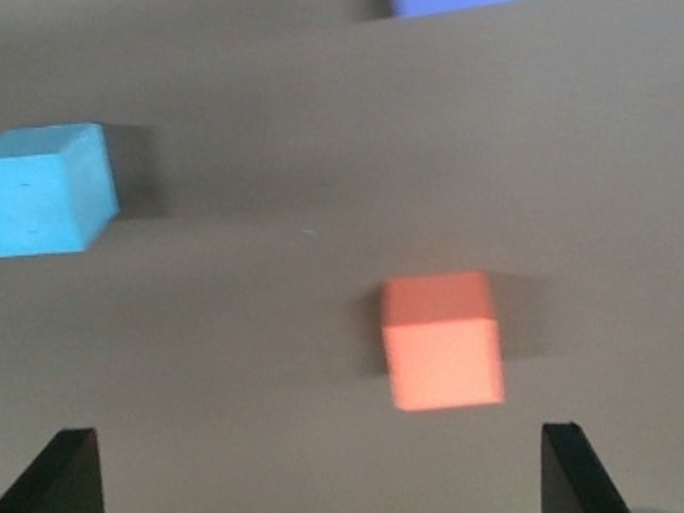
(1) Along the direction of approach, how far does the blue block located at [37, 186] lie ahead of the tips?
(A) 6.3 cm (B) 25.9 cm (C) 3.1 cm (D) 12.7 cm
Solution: (B) 25.9 cm
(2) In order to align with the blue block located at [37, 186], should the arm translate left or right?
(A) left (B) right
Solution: (A) left
